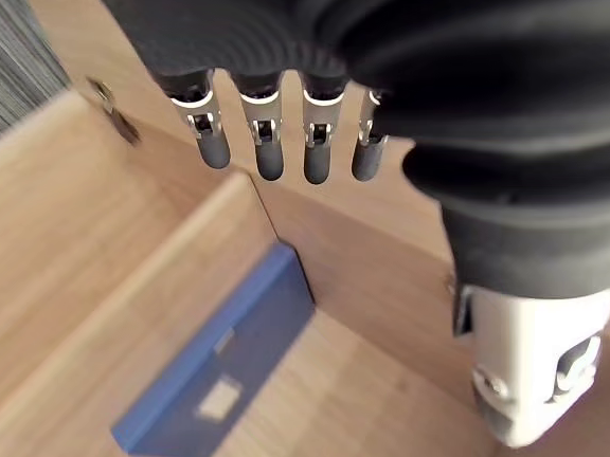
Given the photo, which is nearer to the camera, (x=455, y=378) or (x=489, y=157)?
(x=489, y=157)

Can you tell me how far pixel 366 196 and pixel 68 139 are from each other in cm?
52.7

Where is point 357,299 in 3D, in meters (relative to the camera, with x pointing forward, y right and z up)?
(0.452, 0.075, -0.102)

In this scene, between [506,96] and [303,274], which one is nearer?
[506,96]

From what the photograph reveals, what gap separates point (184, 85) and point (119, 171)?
0.586 meters

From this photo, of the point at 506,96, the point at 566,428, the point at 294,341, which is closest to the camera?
the point at 506,96

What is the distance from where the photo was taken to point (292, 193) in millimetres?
353

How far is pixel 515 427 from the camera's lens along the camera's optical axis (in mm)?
72

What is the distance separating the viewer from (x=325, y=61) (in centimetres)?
6.1

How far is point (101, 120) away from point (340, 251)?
0.486 metres

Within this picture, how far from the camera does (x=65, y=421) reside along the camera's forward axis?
0.290m

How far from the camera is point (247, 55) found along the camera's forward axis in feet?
0.206

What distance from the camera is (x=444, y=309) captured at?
332 millimetres

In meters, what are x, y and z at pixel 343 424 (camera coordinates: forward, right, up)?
(0.489, 0.060, -0.306)

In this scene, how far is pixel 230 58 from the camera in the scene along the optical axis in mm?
65

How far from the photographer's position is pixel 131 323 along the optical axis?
0.308 m

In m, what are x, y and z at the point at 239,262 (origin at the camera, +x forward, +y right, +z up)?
(0.405, -0.084, -0.044)

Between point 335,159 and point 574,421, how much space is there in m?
0.336

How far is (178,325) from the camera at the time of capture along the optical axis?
0.359m

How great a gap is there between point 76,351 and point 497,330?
331 mm

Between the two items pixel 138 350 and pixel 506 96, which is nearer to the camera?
pixel 506 96

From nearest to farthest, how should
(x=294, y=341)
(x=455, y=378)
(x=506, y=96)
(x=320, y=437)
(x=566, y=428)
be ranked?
(x=506, y=96)
(x=566, y=428)
(x=455, y=378)
(x=320, y=437)
(x=294, y=341)

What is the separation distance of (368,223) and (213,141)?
19.3cm
